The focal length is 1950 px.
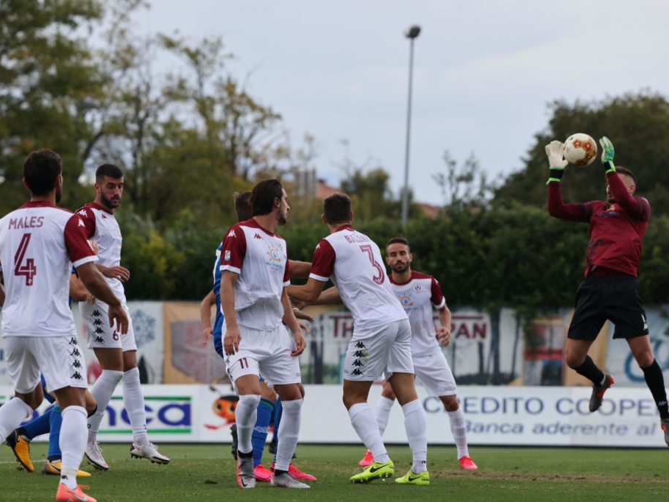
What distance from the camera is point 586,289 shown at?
17.7 m

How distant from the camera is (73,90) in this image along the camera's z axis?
227ft

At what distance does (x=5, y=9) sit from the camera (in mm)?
66910

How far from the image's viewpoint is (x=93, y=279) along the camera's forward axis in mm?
12537

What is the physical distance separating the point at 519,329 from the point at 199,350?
25.1 feet

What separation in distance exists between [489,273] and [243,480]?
31.9 meters

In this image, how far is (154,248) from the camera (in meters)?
48.6

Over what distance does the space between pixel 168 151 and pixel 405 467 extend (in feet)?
184

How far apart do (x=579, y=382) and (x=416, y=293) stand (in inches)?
915

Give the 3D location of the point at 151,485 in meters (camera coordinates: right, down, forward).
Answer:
(-1.47, 1.89, 15.79)

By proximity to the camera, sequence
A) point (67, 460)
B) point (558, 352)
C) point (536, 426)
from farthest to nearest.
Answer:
point (558, 352), point (536, 426), point (67, 460)

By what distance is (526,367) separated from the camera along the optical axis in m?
46.1

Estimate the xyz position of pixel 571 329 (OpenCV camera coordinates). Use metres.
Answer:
(2.19, 0.72, 17.98)

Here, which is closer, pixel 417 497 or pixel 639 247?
pixel 417 497

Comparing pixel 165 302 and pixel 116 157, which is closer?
pixel 165 302

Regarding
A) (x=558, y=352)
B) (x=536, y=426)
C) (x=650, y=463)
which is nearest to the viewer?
(x=650, y=463)

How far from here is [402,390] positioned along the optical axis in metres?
17.2

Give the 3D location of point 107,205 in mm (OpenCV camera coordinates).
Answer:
(-2086, -415, 17925)

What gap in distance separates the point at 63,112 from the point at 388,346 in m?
54.2

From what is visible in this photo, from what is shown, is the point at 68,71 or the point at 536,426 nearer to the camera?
the point at 536,426

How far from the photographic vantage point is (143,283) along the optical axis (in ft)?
157

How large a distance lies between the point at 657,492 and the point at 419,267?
104 ft

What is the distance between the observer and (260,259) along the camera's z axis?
15.3 meters
